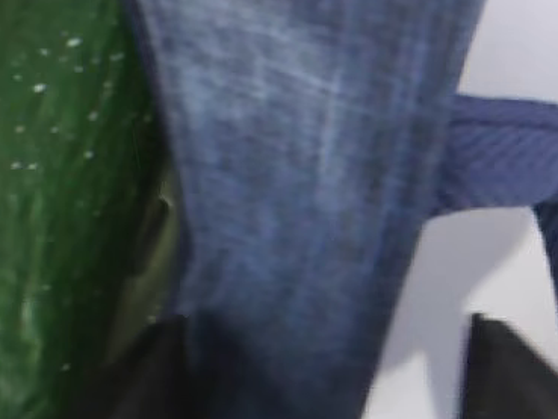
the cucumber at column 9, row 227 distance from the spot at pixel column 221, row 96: 4 cm
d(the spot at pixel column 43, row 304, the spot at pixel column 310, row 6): 6 cm
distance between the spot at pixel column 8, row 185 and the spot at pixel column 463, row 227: 11 cm
